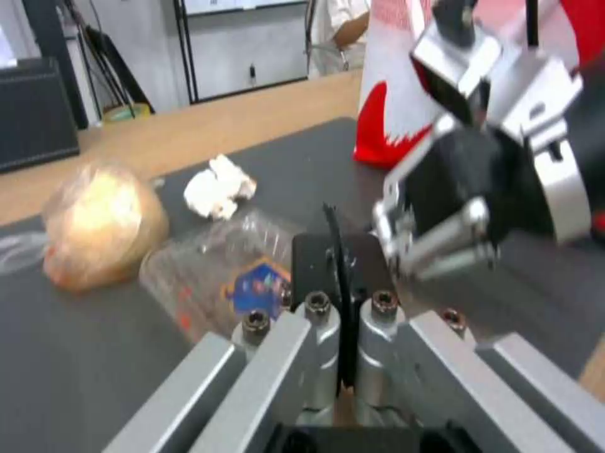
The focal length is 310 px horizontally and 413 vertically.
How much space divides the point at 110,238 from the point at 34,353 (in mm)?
71

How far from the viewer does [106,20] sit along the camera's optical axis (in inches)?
96.17

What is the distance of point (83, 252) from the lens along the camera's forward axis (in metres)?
0.221

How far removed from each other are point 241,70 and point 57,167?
326.7 centimetres

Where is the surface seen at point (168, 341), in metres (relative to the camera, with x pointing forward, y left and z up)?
(0.204, 0.089, -0.057)

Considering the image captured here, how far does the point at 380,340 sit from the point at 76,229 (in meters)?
0.230

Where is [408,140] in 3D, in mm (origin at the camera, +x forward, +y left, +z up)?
(325, -114, 70)

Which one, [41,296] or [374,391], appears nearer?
[374,391]

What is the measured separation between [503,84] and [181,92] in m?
3.222

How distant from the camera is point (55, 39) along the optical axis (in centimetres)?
58.1

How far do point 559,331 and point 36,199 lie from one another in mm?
516

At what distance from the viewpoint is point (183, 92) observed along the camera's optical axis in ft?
9.710

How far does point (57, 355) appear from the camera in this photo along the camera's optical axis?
0.198 meters

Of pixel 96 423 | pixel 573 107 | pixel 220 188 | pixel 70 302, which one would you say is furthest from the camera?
pixel 220 188

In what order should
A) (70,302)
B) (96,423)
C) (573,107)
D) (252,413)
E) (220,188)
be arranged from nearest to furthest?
(252,413)
(573,107)
(96,423)
(70,302)
(220,188)

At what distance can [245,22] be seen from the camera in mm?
3298

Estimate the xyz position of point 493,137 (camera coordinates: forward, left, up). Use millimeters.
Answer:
(131, -83, 29)

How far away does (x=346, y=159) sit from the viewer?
0.410 metres

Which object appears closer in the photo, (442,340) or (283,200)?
(442,340)

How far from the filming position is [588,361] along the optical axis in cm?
18.5

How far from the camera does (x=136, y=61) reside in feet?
8.745

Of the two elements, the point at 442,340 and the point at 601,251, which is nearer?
the point at 442,340

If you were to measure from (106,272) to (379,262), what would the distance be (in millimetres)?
209
